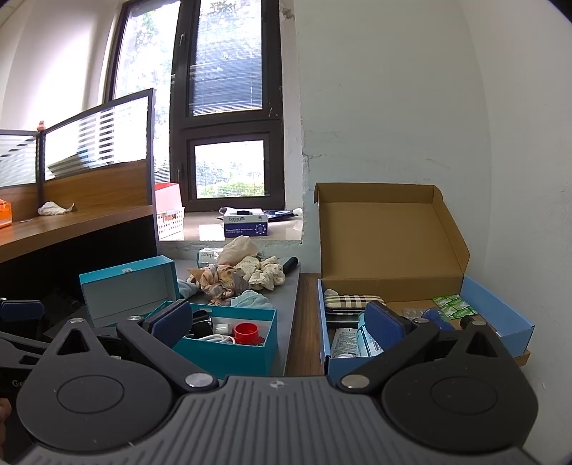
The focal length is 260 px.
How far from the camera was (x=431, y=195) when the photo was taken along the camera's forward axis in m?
0.629

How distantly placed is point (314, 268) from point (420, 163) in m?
0.410

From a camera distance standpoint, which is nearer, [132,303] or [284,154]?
[132,303]

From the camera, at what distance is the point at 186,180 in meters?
1.657

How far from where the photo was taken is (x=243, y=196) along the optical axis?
1.656 meters

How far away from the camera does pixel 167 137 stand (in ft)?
5.361

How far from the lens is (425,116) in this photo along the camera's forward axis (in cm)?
59.0

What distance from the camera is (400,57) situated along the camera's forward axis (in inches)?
21.99

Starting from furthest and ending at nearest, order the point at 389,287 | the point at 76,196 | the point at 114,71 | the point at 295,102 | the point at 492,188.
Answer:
the point at 114,71 → the point at 295,102 → the point at 76,196 → the point at 492,188 → the point at 389,287

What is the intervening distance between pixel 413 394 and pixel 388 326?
0.065m

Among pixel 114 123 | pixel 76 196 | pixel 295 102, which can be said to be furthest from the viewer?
pixel 295 102

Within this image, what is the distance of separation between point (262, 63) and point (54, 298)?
5.604 ft

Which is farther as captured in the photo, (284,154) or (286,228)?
(284,154)

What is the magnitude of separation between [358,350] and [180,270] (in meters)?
0.475

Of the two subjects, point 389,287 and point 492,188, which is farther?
point 492,188

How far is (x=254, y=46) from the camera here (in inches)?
55.69

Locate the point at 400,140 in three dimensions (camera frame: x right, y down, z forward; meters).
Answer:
(0.321, -0.263, 0.616)

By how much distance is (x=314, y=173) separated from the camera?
669 millimetres

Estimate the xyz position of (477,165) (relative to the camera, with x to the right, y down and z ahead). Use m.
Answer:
(0.578, -0.216, 0.591)

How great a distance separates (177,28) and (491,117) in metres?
2.023

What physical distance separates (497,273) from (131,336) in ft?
2.795

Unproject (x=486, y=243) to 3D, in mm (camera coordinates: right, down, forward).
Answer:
(638, 11, 633)

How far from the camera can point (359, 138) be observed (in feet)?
2.076
